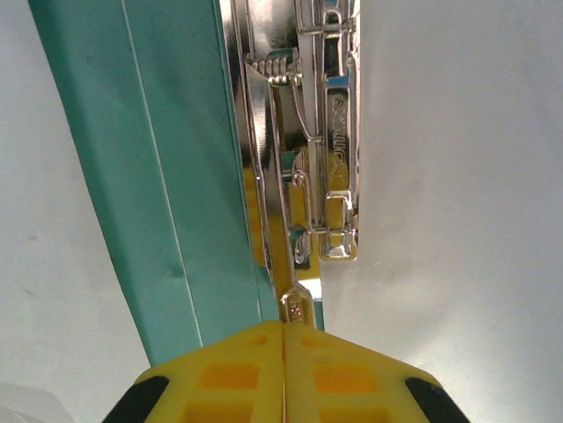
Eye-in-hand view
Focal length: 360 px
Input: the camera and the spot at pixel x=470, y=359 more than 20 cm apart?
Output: no
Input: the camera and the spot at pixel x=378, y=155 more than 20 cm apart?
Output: no
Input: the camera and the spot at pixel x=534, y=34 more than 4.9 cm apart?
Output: yes
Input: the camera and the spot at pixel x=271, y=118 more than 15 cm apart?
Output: no
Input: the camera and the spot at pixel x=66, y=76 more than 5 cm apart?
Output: yes
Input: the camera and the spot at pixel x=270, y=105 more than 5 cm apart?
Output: yes
